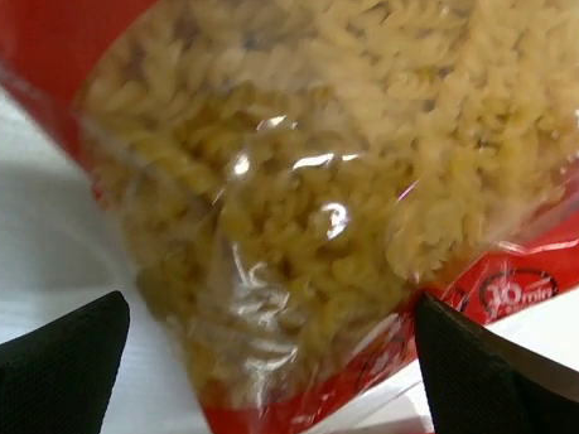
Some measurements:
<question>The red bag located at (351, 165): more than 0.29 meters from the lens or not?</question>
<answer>nope</answer>
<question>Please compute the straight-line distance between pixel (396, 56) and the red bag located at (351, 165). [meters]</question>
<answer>about 0.029 meters</answer>
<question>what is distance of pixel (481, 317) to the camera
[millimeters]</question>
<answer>about 146 millimeters</answer>
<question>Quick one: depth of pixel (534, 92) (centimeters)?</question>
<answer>about 13.2 centimeters</answer>
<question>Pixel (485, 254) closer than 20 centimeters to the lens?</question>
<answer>yep</answer>
